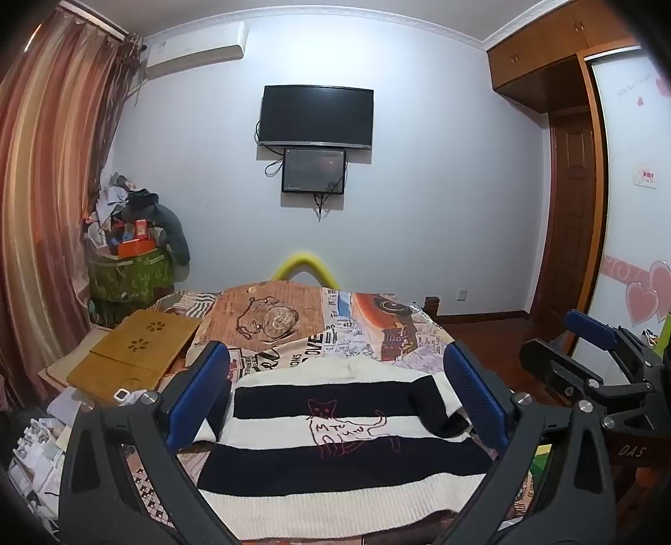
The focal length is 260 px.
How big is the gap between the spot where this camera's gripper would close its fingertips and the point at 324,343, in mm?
584

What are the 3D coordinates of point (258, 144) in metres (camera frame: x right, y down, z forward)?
(-0.511, -0.836, 1.514)

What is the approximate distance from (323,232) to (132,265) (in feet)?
4.174

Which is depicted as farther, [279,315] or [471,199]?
[471,199]

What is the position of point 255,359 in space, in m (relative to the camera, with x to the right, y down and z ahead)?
(-0.212, 0.235, 0.630)

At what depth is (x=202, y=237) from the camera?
1.645m

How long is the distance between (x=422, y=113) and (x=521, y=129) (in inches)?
41.00

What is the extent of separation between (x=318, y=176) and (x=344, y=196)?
0.754 ft

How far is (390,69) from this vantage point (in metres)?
1.412

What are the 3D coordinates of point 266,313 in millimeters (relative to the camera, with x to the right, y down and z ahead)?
(-244, 151, 872)

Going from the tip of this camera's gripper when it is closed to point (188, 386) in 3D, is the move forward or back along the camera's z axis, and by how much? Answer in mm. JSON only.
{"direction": "back", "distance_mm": 49}

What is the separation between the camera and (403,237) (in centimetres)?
176.0

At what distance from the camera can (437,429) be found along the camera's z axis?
1.132 ft

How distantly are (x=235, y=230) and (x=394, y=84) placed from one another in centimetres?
153.9

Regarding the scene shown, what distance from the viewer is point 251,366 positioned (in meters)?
0.616

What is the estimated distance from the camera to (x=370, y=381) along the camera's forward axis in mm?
501

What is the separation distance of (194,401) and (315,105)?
1.727 m

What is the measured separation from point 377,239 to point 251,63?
1.609 metres

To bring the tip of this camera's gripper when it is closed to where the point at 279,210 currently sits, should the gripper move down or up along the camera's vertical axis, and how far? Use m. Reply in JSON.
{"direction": "up", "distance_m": 0.432}

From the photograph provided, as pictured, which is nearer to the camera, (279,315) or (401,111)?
(279,315)

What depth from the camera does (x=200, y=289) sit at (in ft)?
5.729

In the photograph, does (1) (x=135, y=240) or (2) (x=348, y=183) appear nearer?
(1) (x=135, y=240)

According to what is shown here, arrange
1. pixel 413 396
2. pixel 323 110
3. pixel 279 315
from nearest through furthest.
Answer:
pixel 413 396 → pixel 279 315 → pixel 323 110

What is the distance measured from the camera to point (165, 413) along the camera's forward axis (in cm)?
6.4

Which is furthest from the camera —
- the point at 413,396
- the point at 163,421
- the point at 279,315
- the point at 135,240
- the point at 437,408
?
the point at 135,240

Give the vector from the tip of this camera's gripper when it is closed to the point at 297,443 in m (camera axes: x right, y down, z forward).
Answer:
(-0.056, 0.222, 0.184)

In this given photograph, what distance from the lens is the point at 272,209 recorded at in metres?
1.644
